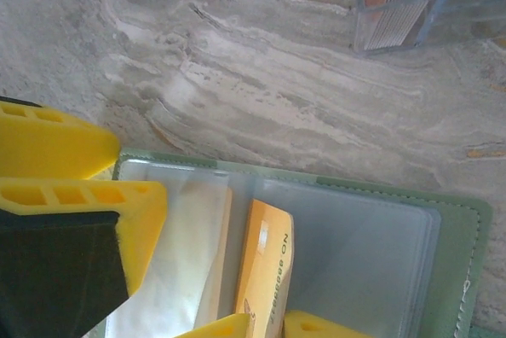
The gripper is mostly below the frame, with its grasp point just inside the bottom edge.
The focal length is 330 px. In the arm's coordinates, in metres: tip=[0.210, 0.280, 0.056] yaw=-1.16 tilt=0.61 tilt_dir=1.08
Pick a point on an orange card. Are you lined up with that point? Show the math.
Orange card: pixel (265, 253)
Where the gripper would land if lowered straight down: (272, 323)
Error right in the image: about -0.008 m
Error up in the image: about 0.019 m
Image right, in the arm's axes = (cos(yaw), sin(yaw)) = (cos(-1.16), sin(-1.16)) = (0.399, -0.917)
Image up, in the arm's axes = (-sin(yaw), cos(yaw)) = (0.917, 0.399)
Move = error right * image right + error up * image up = -0.008 * (0.399, -0.917) + 0.019 * (0.917, 0.399) = (0.014, 0.015) m
New position = tip + move = (0.210, 0.280) + (0.014, 0.015) = (0.224, 0.295) m
Length of the move = sqrt(0.014^2 + 0.015^2) = 0.021 m
Lined up (within 0.02 m)? 0.021 >= 0.02, so no
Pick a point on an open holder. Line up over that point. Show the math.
Open holder: pixel (456, 253)
Where the gripper would land if lowered straight down: (272, 323)
Error right in the image: about 0.051 m
Error up in the image: about 0.018 m
Image right, in the arm's axes = (cos(yaw), sin(yaw)) = (cos(-1.16), sin(-1.16)) = (0.399, -0.917)
Image up, in the arm's axes = (-sin(yaw), cos(yaw)) = (0.917, 0.399)
Move = error right * image right + error up * image up = 0.051 * (0.399, -0.917) + 0.018 * (0.917, 0.399) = (0.037, -0.040) m
New position = tip + move = (0.210, 0.280) + (0.037, -0.040) = (0.247, 0.240) m
Length of the move = sqrt(0.037^2 + (-0.040)^2) = 0.054 m
Lined up before the move (within 0.02 m)? 0.054 >= 0.02, so no
